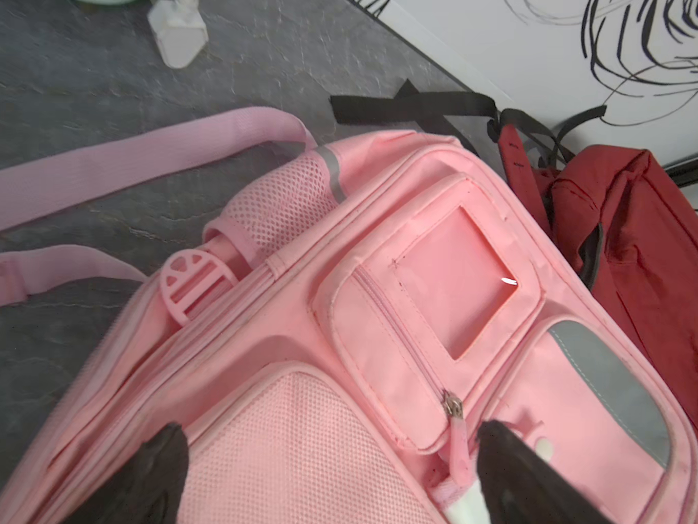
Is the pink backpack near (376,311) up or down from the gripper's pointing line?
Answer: down
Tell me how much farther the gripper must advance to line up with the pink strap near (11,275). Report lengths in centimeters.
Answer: 7.5 centimeters
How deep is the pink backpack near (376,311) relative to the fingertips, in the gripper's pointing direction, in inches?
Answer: 3.8 inches
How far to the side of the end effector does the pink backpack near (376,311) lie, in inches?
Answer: 1.0 inches to the right
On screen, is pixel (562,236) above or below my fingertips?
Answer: above
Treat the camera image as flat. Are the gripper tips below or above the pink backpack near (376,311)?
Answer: below
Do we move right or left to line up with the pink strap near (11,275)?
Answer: left
